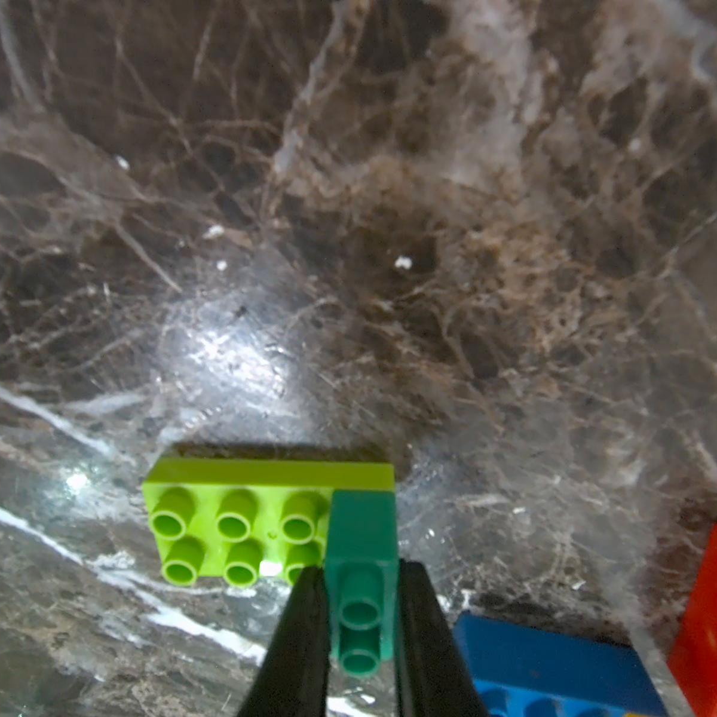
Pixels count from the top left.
Report the distance the lime brick at pixel 237,529 lies ahead of the fingertips along the gripper's heading. Use centimeters. Just the number. 1.1
does the gripper need to shift right to line up with the lime brick at pixel 237,529 no
You're looking through the wrist camera. How would you move to aim straight at the dark-green brick at pixel 361,533 in centimeters? Just the number. Positive means left and down. [0.1, -1.6]
